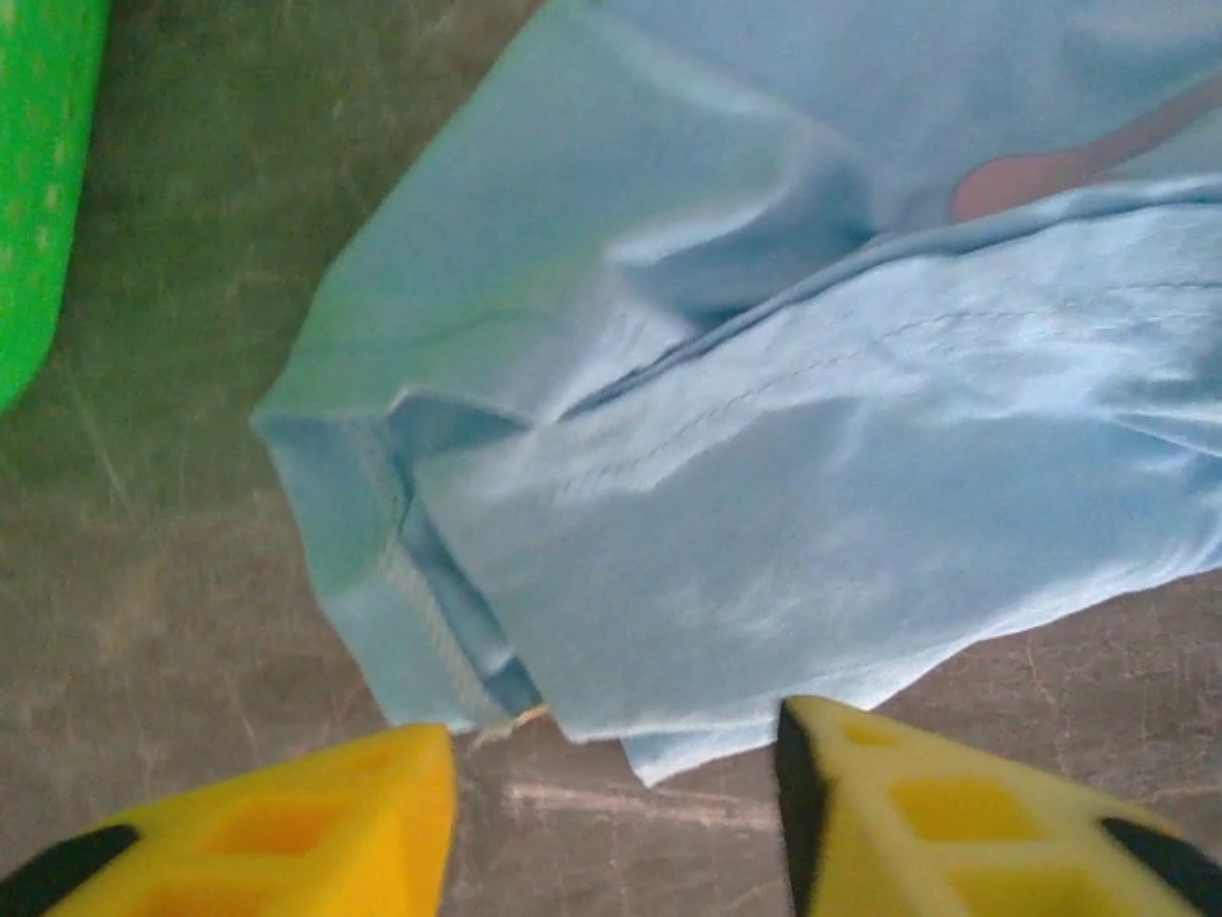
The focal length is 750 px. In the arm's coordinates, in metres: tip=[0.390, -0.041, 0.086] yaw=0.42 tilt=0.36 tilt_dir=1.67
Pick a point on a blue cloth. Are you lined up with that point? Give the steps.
Blue cloth: pixel (745, 373)
Spot straight below the gripper: (583, 620)
Offset right in the picture: about 0.028 m
Offset up in the picture: about 0.046 m
Picture right, in the arm's axes = (cos(yaw), sin(yaw)) = (cos(0.42), sin(0.42)) = (0.913, 0.408)
Picture up, in the arm's axes = (-sin(yaw), cos(yaw)) = (-0.408, 0.913)
Move = offset right * picture right + offset up * picture up = 0.028 * (0.913, 0.408) + 0.046 * (-0.408, 0.913) = (0.007, 0.053) m
New position = tip + move = (0.390, -0.041) + (0.007, 0.053) = (0.397, 0.012) m
Distance to move = sqrt(0.007^2 + 0.053^2) = 0.053 m
Lined up (within 0.02 m)? 0.053 >= 0.02, so no
